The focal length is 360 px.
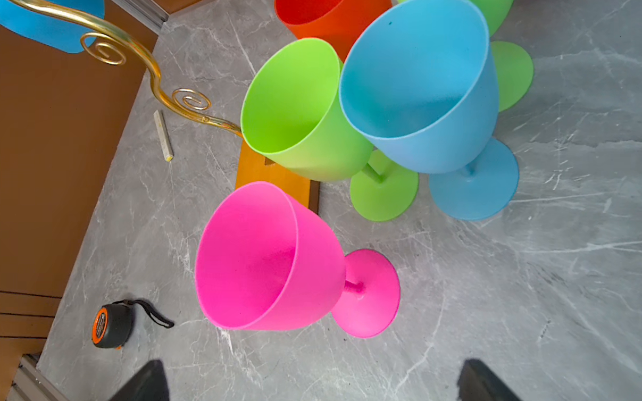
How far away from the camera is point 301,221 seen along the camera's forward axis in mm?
209

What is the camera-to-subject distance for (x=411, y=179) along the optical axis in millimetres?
350

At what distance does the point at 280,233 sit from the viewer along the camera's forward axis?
280mm

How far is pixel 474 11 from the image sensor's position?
0.588ft

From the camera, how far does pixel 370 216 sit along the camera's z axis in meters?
0.366

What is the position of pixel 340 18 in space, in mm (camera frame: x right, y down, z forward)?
(13, -121, 245)

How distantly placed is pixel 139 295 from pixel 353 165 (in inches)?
17.19

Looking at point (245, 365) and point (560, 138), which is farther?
point (245, 365)

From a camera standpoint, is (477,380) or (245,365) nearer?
(477,380)

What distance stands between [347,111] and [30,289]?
2.560 feet

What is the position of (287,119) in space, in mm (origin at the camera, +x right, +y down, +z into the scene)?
(-28, -63, 289)

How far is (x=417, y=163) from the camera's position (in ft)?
0.687

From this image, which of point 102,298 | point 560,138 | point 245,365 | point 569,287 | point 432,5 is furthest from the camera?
point 102,298

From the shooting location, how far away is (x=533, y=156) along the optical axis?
0.300 m

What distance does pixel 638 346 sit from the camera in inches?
9.37

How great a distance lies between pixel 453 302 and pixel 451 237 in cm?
5.1

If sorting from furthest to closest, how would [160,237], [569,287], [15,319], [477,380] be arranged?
[15,319]
[160,237]
[569,287]
[477,380]

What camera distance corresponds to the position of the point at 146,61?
28.0 centimetres

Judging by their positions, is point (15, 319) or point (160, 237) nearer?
point (160, 237)

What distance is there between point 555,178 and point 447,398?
0.595 feet

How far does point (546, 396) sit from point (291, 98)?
27.0 cm

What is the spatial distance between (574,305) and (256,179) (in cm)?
33.1

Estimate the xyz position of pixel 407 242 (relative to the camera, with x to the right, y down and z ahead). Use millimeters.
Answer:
(80, 35, 339)
